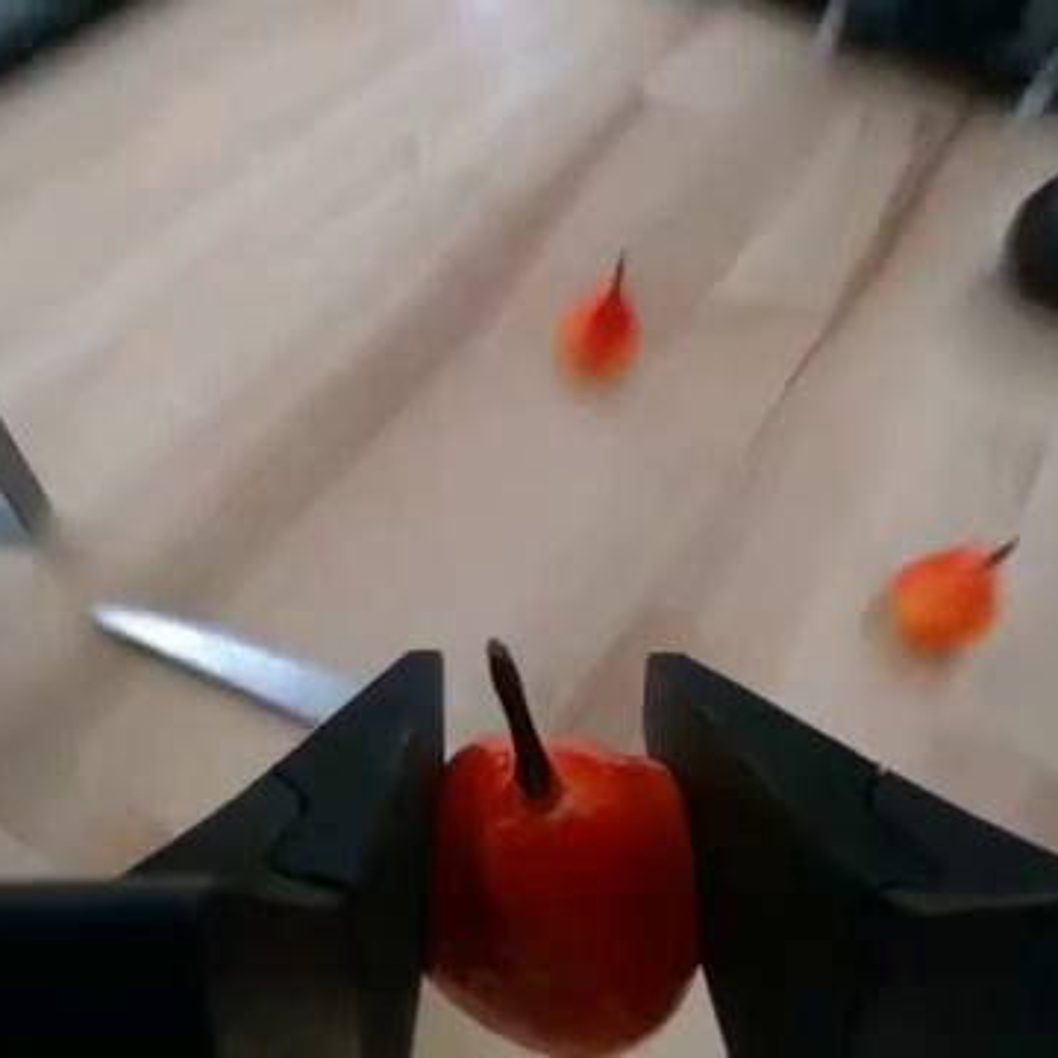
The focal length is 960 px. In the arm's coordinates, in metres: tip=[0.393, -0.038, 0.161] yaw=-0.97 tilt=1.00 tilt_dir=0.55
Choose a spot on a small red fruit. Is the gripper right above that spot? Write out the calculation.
Small red fruit: at (551, 880)
Going straight down, the gripper lands at: (452, 1006)
Gap right in the picture ~ -0.003 m
Gap up in the picture ~ -0.024 m (measured in the arm's xy plane; from this camera angle, the point appears above the landing spot)
Picture right, in the arm's axes = (cos(yaw), sin(yaw)) = (cos(-0.97), sin(-0.97)) = (0.565, -0.825)
Picture up, in the arm's axes = (-sin(yaw), cos(yaw)) = (0.825, 0.565)
Move = gap right * picture right + gap up * picture up = -0.003 * (0.565, -0.825) + (-0.024) * (0.825, 0.565) = (-0.021, -0.011) m
Goal = tip + move = (0.393, -0.038) + (-0.021, -0.011) = (0.372, -0.049) m
Length of the move = sqrt((-0.021)**2 + (-0.011)**2) = 0.024 m
Lined up (within 0.02 m)? 0.024 >= 0.02, so no
